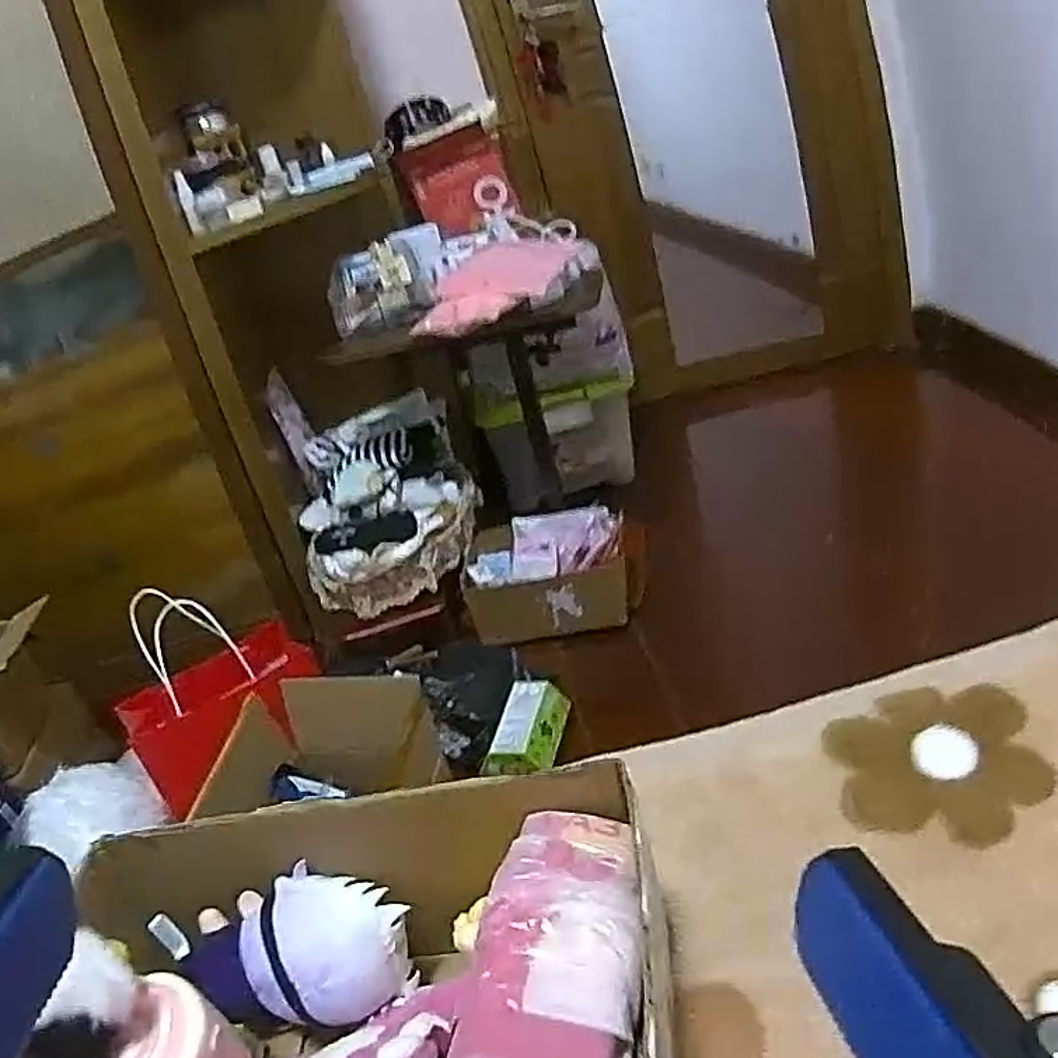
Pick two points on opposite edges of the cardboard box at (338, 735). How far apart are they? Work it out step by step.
Physical span: about 21.7 cm
Endpoints: (222, 753), (432, 722)
Apparent span = sqrt((432 - 222)^2 + (753 - 722)^2) = 212 px
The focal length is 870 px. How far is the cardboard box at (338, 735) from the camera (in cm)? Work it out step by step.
Depth = focal length * physical span / apparent span = 870 * 21.7 / 212 = 89.1 cm
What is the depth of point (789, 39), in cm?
148.4
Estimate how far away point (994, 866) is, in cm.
31.3
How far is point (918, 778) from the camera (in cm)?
36.6
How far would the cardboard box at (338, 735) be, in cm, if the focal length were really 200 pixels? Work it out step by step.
Depth = focal length * physical span / apparent span = 200 * 21.7 / 212 = 20.5 cm
